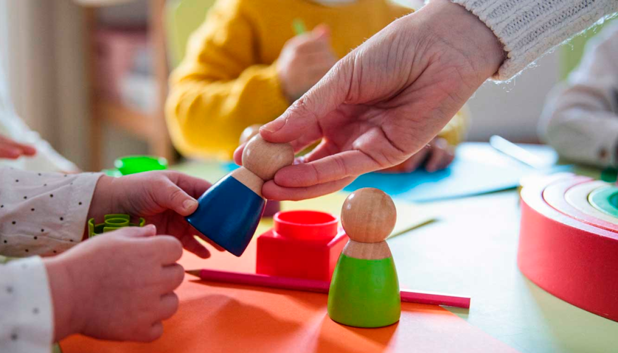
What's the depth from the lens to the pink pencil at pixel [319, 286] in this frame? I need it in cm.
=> 54.0
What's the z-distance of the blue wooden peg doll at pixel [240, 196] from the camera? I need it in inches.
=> 20.5
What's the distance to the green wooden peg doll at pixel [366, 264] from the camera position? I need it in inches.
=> 19.5
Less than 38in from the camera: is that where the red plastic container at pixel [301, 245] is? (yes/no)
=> Yes
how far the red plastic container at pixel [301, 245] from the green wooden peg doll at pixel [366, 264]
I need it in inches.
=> 2.6
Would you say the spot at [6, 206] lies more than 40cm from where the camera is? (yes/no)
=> Yes
